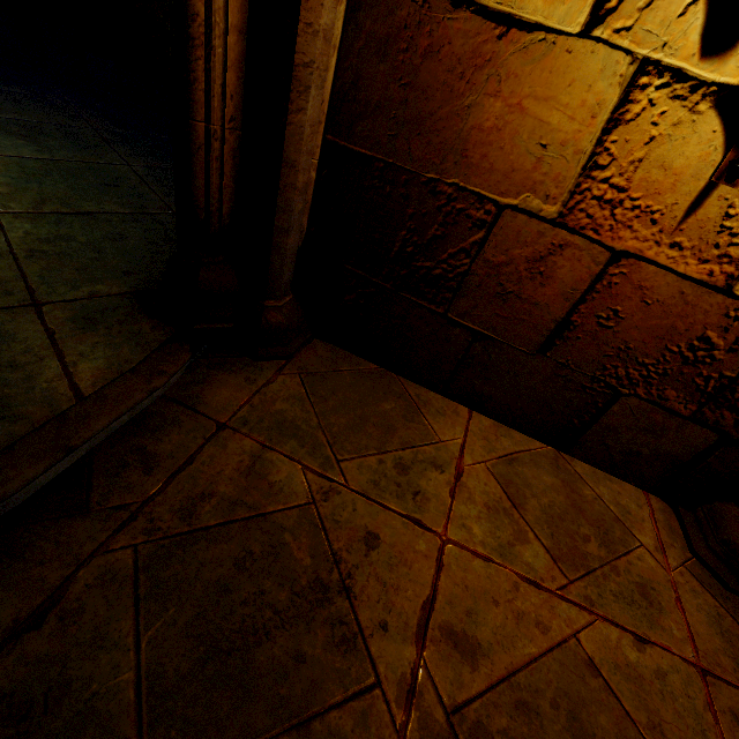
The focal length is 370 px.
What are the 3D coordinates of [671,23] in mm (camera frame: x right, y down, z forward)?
(1026, -1175, 1256)

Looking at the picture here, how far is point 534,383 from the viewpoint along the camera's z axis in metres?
2.13

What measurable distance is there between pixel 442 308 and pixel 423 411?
0.62 meters

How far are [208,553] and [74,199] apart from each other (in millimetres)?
3015

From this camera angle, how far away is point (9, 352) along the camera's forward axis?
1654mm

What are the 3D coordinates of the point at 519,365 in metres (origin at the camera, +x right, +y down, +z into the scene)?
(0.85, -0.02, 2.10)

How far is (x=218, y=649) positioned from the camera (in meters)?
1.14

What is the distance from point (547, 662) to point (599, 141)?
2.02m

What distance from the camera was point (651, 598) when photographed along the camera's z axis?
5.58ft

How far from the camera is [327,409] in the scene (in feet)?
6.64

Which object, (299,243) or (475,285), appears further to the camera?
(299,243)

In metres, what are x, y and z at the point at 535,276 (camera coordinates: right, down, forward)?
(0.82, -0.46, 1.82)

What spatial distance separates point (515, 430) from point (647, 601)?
1.00m

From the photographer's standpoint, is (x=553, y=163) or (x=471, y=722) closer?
(x=471, y=722)

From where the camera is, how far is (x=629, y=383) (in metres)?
1.94

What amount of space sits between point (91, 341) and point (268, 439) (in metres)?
1.02

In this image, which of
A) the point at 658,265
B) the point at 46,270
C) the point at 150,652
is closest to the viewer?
the point at 150,652

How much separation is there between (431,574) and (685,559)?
1475mm

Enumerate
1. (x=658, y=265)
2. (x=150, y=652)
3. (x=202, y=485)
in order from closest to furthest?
1. (x=150, y=652)
2. (x=202, y=485)
3. (x=658, y=265)

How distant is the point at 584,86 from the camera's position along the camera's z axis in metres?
1.41

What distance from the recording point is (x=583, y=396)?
6.77 feet

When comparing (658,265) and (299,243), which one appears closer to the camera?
(658,265)

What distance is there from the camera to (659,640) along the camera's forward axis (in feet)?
5.12
